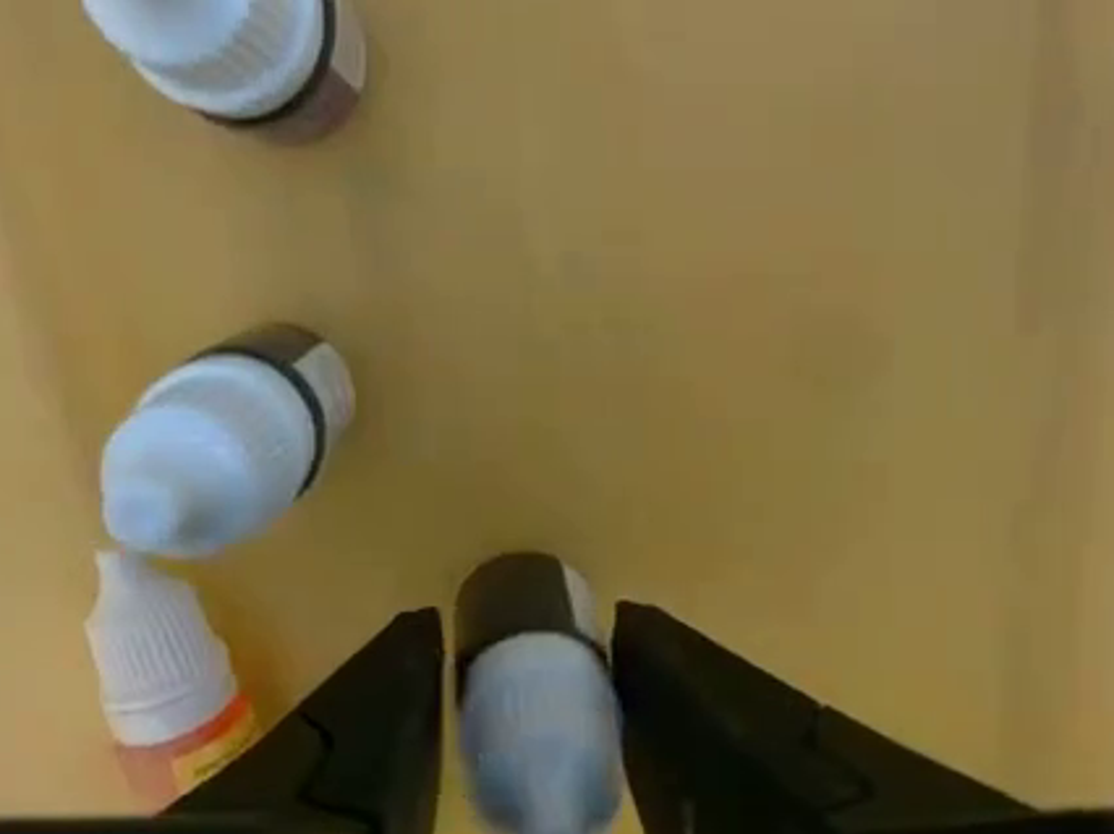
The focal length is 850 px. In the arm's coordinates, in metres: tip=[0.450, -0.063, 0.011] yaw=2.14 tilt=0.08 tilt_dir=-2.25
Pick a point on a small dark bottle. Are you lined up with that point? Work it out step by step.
Small dark bottle: at (529, 704)
Spot straight below the gripper: (519, 626)
Offset right in the image ≈ 0.000 m
Offset up in the image ≈ 0.001 m
Image right, in the arm's axes = (cos(yaw), sin(yaw)) = (cos(2.14), sin(2.14)) = (-0.539, 0.842)
Image up, in the arm's axes = (-sin(yaw), cos(yaw)) = (-0.842, -0.539)
Move = offset right * image right + offset up * image up = 0.000 * (-0.539, 0.842) + 0.001 * (-0.842, -0.539) = (-0.001, -0.001) m
Target = tip + move = (0.450, -0.063) + (-0.001, -0.001) = (0.449, -0.064) m
Distance to move = sqrt((-0.001)^2 + (-0.001)^2) = 0.001 m
Lined up (within 0.02 m)? 0.001 < 0.02, so yes
